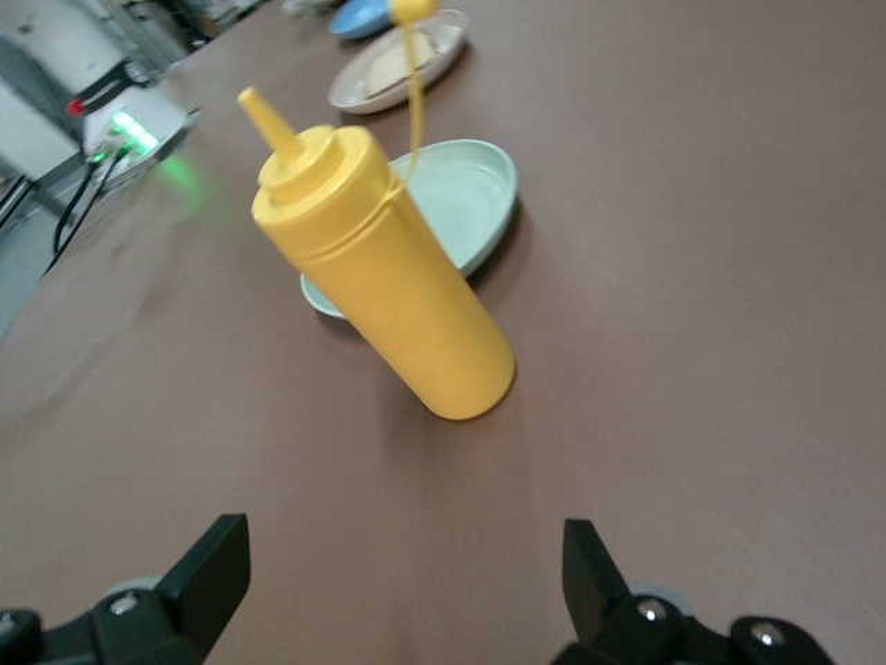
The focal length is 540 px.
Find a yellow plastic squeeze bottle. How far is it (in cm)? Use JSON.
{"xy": [334, 207], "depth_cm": 20.9}
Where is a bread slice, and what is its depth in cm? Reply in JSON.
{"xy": [389, 68], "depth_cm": 69.2}
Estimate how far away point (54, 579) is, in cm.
40.8
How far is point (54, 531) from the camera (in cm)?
44.7
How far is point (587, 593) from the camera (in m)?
0.121
